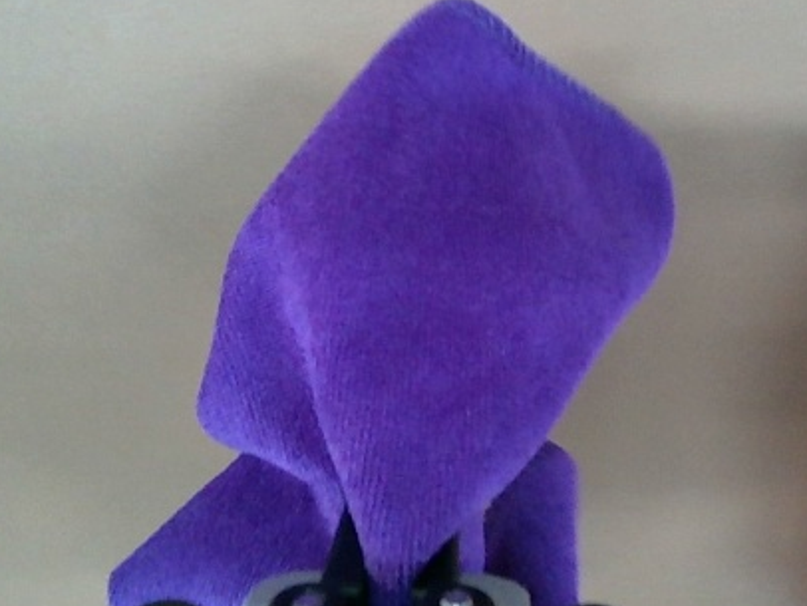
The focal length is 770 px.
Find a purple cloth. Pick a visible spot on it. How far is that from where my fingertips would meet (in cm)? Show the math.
Where the fingertips would meet: at (405, 545), depth ≈ 16.4 cm
Purple cloth: at (436, 271), depth ≈ 14.4 cm
Forward = object depth - fingertip depth = 14.4 - 16.4 = -2.0 cm
Right of the fingertips ≈ 0.7 cm
Down from the fingertips ≈ -5.9 cm
Straight-line distance = sqrt(forward^2 + right^2 + down^2) = sqrt((-2.0)^2 + 0.7^2 + (-5.9)^2) = 6.3 cm
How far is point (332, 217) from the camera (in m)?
0.148
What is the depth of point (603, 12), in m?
0.266
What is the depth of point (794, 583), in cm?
34.0
